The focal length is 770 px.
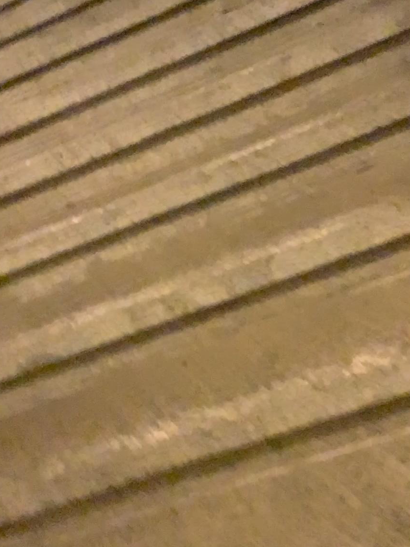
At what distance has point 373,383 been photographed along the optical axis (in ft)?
4.25

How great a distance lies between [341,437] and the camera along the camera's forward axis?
4.53 feet

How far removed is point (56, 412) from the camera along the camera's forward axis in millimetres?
1627

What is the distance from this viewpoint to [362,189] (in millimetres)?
1705

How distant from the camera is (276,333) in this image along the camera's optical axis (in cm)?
152

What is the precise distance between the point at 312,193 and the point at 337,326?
0.43 metres

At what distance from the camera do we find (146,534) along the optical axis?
53.4 inches

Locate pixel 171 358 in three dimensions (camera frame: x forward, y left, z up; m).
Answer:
(1.60, 0.07, -0.18)

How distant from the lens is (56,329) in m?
1.78

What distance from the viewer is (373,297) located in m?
1.49

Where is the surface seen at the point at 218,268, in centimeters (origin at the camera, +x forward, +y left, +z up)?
(169, -3, 1)

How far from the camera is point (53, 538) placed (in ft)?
4.83

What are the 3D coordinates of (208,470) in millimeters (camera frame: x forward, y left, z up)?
(1442, -6, -370)

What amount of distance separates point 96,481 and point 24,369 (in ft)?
1.39
